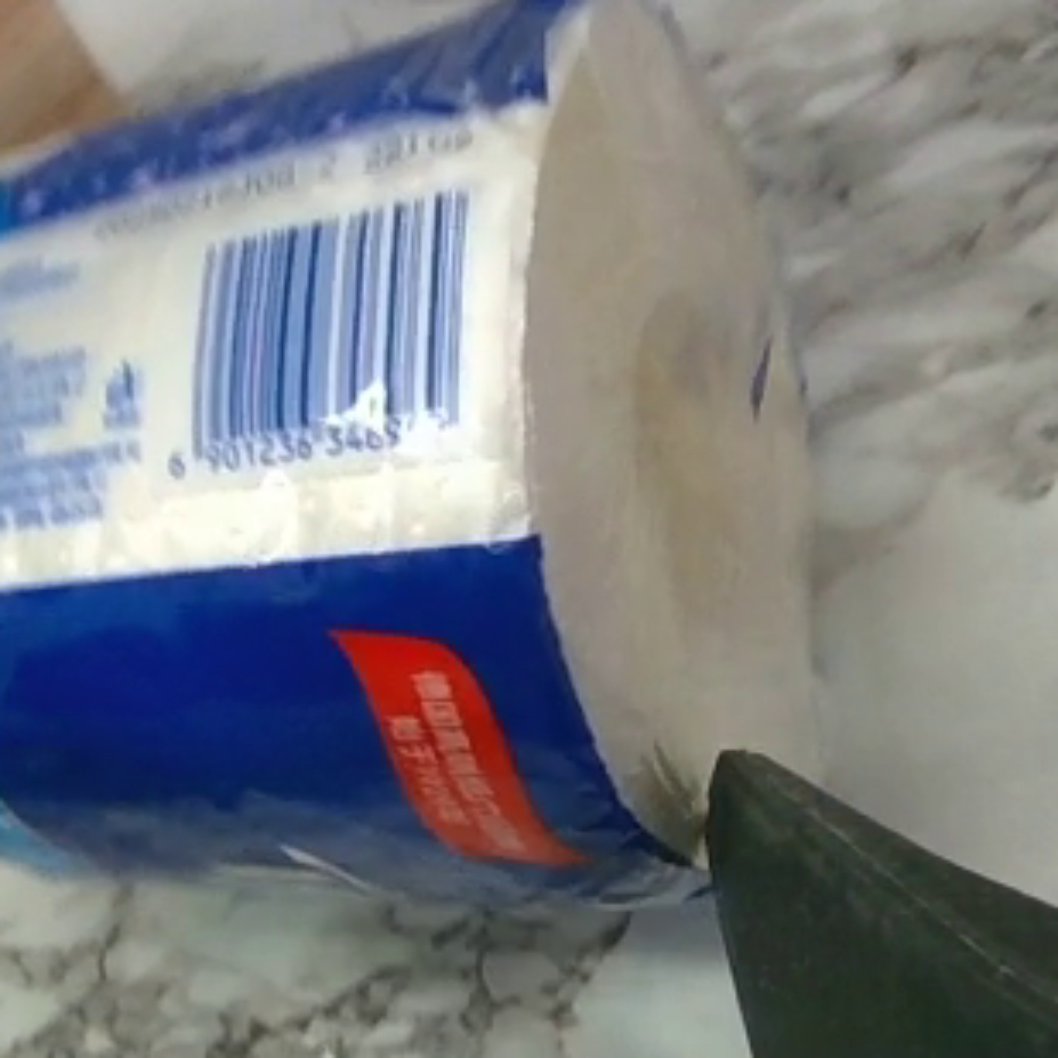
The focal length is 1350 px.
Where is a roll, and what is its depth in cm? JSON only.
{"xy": [279, 481], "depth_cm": 12.6}
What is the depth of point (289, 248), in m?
0.13
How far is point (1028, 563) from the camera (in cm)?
19.0
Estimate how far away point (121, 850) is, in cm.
16.0
